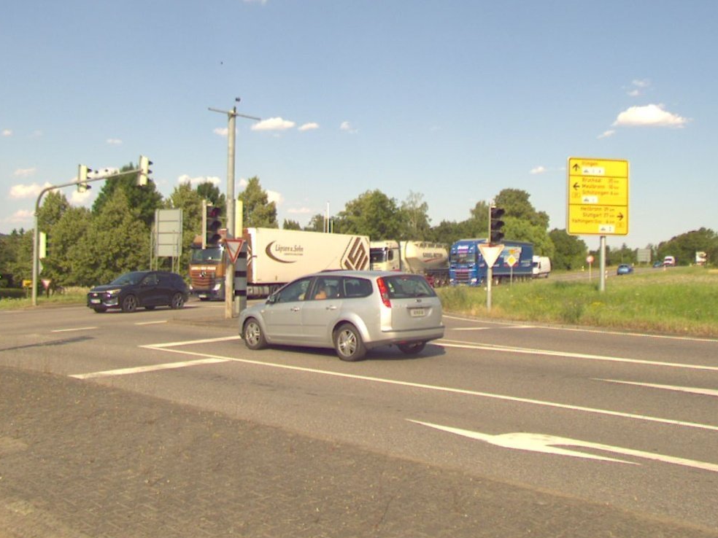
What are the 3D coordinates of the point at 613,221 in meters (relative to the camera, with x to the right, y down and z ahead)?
(8.39, -1.55, 24.62)

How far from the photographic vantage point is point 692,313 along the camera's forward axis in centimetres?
1748

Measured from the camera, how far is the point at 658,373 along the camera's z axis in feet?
35.1

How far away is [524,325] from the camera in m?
20.6

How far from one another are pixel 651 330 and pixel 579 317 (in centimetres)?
226

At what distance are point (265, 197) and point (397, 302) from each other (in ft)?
165

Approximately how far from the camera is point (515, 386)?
31.8 feet

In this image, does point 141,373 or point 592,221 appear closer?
point 141,373

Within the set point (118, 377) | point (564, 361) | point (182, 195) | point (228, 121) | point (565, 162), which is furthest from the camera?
point (182, 195)

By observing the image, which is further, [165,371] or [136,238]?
[136,238]

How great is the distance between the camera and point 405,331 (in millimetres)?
11681

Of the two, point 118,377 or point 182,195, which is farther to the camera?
point 182,195

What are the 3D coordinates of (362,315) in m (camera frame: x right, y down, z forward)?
(0.04, 0.73, 11.83)

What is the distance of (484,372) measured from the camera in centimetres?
1092

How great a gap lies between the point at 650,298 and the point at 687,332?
5.64 metres

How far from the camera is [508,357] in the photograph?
12.7 meters

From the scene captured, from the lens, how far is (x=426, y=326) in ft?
40.0

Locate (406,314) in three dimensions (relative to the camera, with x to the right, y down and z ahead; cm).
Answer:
(76, 71, 1185)

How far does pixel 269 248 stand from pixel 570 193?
21279mm

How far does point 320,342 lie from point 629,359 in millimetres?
5151

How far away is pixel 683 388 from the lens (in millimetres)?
9319

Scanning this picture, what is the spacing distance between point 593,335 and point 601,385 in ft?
26.3

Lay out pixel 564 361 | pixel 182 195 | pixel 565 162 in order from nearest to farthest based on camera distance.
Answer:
pixel 564 361 < pixel 565 162 < pixel 182 195
